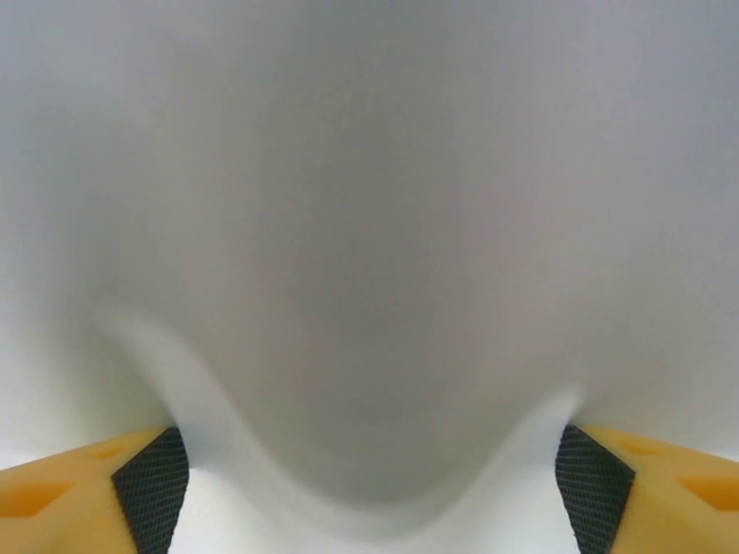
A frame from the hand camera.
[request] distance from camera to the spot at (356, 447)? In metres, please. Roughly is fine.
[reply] about 0.09 metres
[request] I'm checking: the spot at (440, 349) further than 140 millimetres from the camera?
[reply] nope
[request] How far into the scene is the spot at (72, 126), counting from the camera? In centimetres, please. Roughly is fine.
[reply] about 6 centimetres
